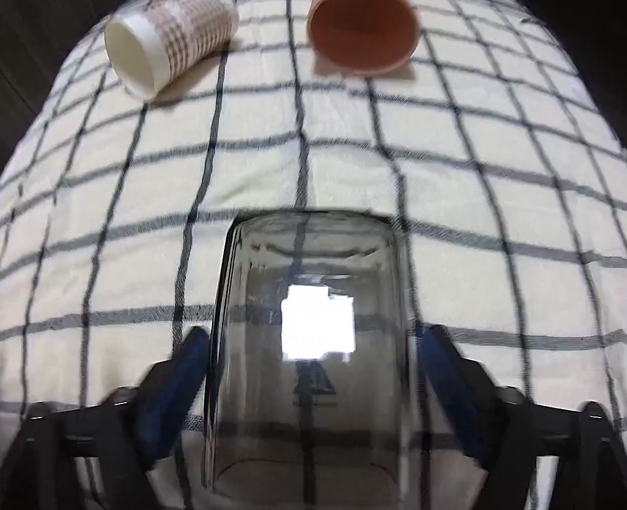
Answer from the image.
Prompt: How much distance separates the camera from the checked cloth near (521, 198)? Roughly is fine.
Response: 16 centimetres

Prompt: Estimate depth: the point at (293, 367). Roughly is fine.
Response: 13 centimetres

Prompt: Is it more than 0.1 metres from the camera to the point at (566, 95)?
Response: Yep

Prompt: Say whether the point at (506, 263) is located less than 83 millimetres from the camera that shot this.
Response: Nope

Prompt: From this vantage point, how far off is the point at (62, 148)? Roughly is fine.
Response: 19 centimetres

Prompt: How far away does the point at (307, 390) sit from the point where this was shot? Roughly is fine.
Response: 12 centimetres

